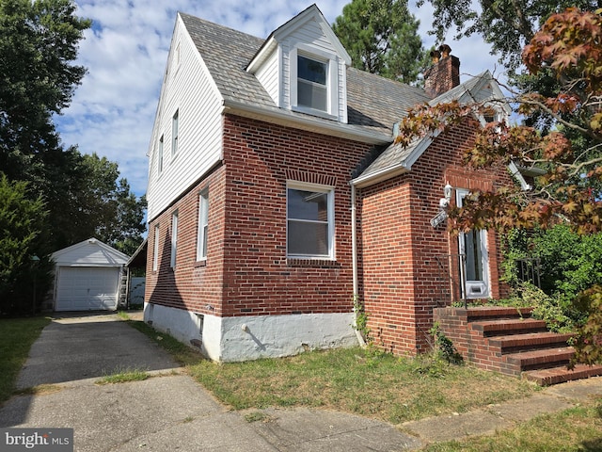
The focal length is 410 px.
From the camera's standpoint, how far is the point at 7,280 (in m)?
16.2

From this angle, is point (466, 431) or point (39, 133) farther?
point (39, 133)

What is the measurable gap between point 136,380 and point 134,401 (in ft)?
3.55

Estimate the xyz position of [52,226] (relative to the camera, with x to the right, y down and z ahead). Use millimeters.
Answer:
(-15197, 29, 24875)

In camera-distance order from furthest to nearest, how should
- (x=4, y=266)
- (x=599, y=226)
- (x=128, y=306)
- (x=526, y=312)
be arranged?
1. (x=128, y=306)
2. (x=4, y=266)
3. (x=526, y=312)
4. (x=599, y=226)

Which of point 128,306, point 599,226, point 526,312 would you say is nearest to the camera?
point 599,226

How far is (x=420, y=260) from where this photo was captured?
25.4 feet

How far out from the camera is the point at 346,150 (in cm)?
927

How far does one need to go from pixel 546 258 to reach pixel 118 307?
20.6 metres

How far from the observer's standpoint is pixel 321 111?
9.10 meters

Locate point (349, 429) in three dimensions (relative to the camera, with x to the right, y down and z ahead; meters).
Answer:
(0.51, 2.15, 4.30)

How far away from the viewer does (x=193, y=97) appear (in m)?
10.4

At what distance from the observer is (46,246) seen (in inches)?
740

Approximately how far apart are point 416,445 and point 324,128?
21.4ft

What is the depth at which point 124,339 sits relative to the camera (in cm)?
1056

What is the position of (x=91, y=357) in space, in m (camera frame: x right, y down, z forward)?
(-4.22, 2.65, 8.21)

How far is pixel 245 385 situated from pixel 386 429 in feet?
7.72

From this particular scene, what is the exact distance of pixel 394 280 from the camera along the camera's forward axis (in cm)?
798

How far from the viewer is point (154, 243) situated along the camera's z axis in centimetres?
1448

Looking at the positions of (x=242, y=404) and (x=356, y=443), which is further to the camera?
(x=242, y=404)

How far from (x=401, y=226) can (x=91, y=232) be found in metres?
28.1

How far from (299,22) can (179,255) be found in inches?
258

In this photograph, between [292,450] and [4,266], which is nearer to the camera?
[292,450]
